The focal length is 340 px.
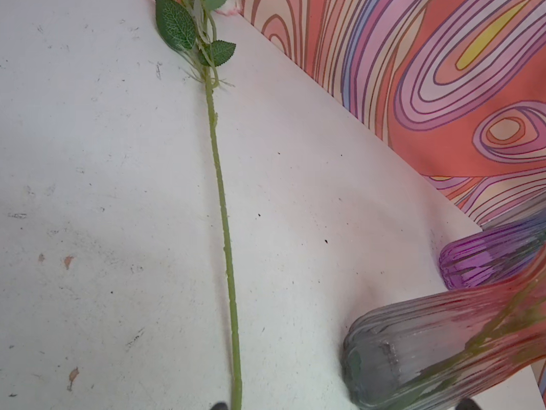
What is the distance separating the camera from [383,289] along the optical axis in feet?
1.362

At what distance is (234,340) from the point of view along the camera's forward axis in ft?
0.862

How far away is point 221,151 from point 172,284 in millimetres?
146

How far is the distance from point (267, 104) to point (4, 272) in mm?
318

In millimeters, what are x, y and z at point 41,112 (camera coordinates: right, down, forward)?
(-151, -56, 271)

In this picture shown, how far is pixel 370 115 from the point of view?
660 millimetres

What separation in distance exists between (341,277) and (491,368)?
0.178 meters

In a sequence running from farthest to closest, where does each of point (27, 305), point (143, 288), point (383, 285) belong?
1. point (383, 285)
2. point (143, 288)
3. point (27, 305)

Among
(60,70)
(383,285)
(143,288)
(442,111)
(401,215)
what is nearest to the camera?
(143,288)

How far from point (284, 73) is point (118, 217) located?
348 mm

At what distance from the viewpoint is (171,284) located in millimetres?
262

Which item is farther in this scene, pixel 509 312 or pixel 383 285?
pixel 383 285

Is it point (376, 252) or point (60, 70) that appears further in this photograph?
point (376, 252)

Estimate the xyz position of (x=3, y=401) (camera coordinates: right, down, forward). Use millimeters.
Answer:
(-124, 88, 187)

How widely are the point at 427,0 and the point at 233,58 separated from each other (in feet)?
1.049

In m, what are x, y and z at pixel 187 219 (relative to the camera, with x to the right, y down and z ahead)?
(-0.065, 0.012, 0.296)

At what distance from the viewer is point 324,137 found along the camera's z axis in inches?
20.03

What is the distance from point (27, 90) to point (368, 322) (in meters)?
0.311

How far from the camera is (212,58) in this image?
1.269ft

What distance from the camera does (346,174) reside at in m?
0.499

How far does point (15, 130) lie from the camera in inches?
10.09

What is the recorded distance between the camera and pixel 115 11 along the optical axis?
366mm

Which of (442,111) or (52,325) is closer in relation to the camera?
(52,325)
